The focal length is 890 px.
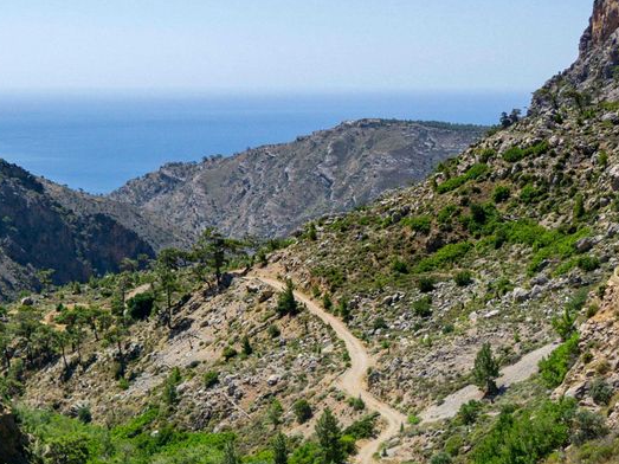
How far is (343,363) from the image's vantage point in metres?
59.2

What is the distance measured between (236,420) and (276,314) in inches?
507

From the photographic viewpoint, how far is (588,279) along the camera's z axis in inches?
2014

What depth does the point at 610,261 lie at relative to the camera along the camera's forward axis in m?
51.7

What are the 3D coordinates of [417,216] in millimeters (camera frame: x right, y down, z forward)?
(8389, -1531, 75596)

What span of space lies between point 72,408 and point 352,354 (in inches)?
1058

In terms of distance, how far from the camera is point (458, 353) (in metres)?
53.6

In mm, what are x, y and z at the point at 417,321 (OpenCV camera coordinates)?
(6656, 5654, 61063)

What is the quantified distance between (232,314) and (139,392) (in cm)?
1066

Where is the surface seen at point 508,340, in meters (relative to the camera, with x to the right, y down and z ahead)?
(10.48, 5.72, 51.85)

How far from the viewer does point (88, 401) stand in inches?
2910

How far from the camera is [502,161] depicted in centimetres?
7836

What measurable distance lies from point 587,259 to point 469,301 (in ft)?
28.5

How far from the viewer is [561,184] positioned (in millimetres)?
69615

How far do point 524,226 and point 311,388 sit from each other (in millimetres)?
19952

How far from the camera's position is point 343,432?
161 ft

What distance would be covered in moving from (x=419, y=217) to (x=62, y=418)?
107ft

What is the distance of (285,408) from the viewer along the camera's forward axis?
5745cm
